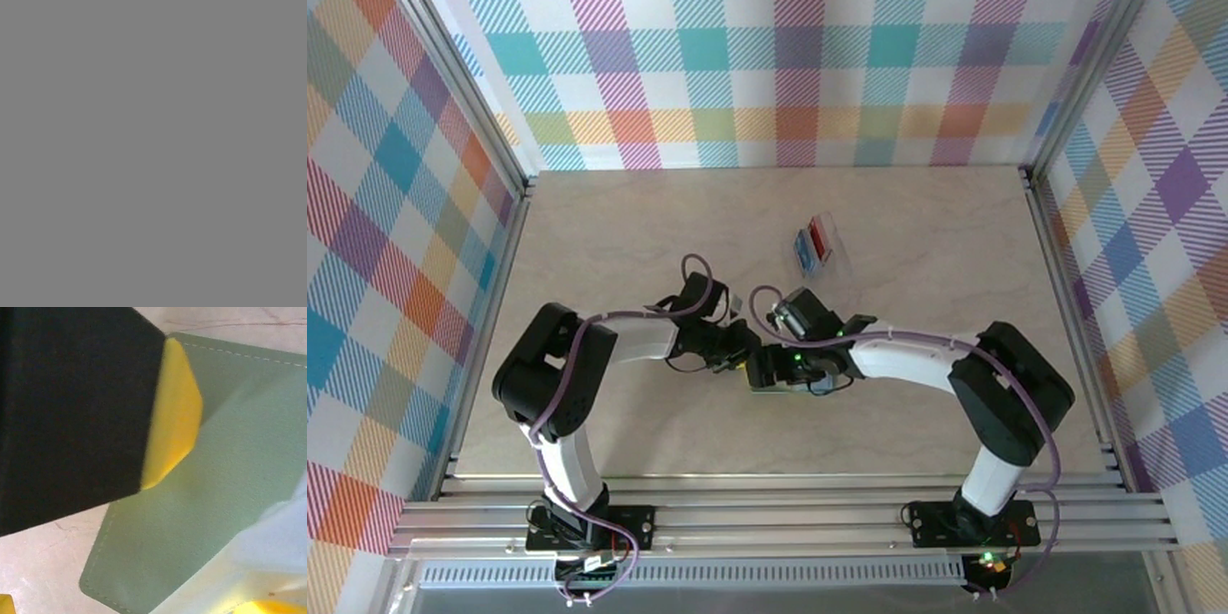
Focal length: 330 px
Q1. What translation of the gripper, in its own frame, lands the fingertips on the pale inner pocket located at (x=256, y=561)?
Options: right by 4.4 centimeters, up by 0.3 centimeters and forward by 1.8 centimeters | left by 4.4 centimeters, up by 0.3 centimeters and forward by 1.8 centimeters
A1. right by 4.4 centimeters, up by 0.3 centimeters and forward by 1.8 centimeters

